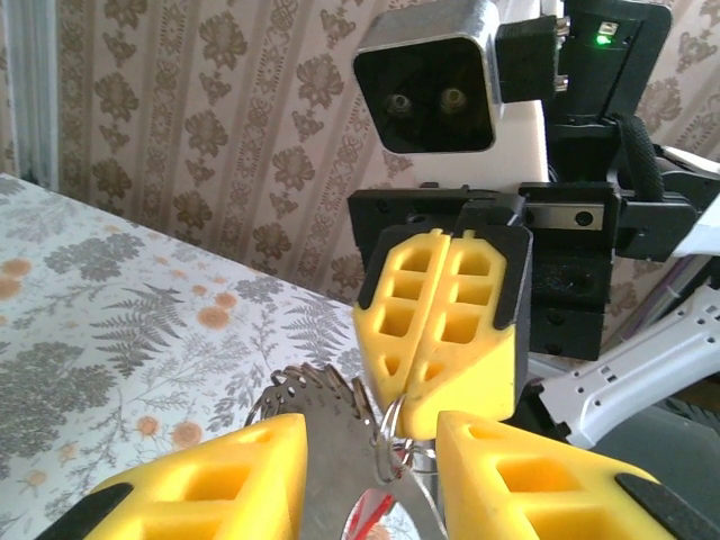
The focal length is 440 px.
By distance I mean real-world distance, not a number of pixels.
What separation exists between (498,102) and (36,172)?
0.817m

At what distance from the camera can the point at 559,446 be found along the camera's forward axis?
0.238 feet

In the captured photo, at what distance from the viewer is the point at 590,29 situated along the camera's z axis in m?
0.185

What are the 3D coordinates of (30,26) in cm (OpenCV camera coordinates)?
(-45.6, -33.5, 59.6)

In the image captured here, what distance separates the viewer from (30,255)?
554 millimetres

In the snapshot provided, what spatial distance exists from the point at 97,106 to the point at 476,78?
2.357 feet

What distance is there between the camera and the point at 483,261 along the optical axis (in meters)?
0.141

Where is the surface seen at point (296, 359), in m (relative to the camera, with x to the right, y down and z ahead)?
(-0.089, 0.117, 0.577)

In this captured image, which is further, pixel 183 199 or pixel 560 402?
pixel 183 199

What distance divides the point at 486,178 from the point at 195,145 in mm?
609

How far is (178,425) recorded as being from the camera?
44.6 centimetres

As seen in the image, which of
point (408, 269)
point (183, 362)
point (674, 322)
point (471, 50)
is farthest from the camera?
point (183, 362)

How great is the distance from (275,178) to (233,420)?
1.215 feet

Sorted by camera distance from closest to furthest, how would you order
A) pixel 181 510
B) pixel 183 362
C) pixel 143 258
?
pixel 181 510, pixel 183 362, pixel 143 258

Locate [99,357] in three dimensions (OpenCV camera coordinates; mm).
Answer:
(-289, 94, 475)

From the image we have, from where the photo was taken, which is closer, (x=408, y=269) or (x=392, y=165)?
(x=408, y=269)

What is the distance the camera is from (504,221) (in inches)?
5.80

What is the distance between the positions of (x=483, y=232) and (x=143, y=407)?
0.429 meters

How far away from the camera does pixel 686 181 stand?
24.1 centimetres

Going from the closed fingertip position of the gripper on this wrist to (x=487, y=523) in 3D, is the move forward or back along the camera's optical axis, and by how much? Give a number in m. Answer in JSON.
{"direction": "back", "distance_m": 0.035}

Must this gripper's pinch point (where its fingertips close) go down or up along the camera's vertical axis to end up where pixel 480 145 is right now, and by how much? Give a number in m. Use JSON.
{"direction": "up", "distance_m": 0.076}

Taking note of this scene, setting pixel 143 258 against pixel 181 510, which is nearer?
pixel 181 510

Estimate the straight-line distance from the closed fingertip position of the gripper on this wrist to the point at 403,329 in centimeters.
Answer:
4.7

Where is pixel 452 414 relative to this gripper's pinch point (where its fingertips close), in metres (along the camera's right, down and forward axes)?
(0.016, -0.006, -0.008)

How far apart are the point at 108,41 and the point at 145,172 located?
19.1 centimetres

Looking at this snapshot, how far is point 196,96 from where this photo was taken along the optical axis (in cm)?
63.4

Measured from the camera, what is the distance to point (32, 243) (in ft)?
1.871
